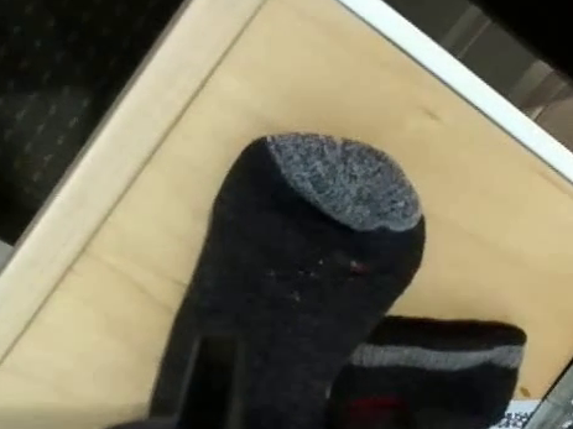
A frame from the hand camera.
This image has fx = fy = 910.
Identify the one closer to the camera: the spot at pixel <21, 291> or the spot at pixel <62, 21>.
the spot at pixel <21, 291>
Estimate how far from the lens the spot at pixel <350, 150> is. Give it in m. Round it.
0.34m
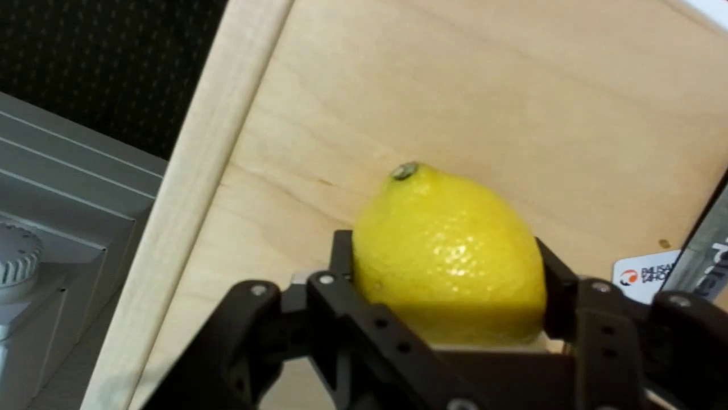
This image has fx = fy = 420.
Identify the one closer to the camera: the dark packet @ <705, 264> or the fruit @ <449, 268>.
the fruit
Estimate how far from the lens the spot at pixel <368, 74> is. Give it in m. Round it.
0.16m
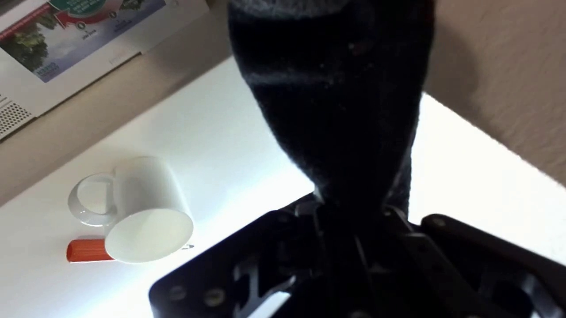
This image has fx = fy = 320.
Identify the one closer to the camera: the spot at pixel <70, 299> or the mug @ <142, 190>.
the mug @ <142, 190>
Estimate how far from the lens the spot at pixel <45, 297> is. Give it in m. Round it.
0.49m
